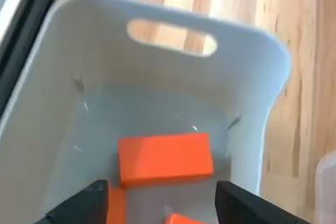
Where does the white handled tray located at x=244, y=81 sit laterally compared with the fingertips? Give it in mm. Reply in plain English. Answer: 60 mm to the right.
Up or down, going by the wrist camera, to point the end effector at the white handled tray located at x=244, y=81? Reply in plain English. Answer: Go up to aim at the white handled tray located at x=244, y=81.
